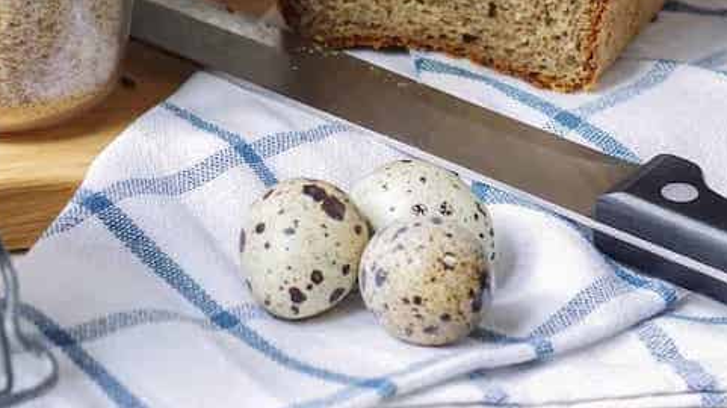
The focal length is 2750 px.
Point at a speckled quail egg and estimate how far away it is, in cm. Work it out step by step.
Position in the image: (422, 198)
Edge pixels: (358, 182), (490, 216)
Apparent span = √((490 - 358)² + (216 - 182)²) = 136 px
Actual span ≈ 3.1 cm
Distance from the camera = focal length × actual span / apparent span = 2750 × 3.1 / 136 = 62.7 cm
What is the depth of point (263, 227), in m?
0.624
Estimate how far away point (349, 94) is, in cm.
70.3
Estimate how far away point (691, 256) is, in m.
0.629
